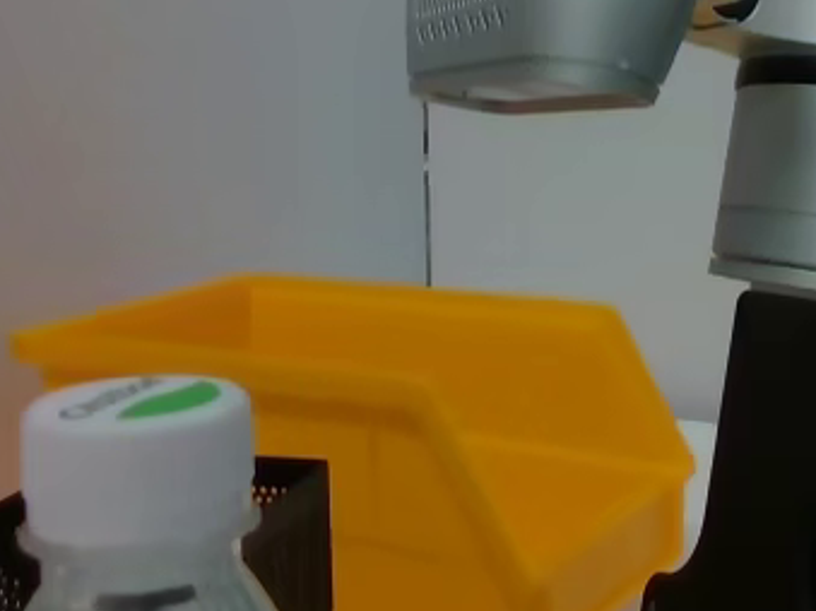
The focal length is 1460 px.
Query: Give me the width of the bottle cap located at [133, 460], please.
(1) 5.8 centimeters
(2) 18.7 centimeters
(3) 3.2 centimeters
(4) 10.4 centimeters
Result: 3
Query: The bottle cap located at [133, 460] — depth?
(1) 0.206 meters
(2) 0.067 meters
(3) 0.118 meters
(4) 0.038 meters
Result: 1
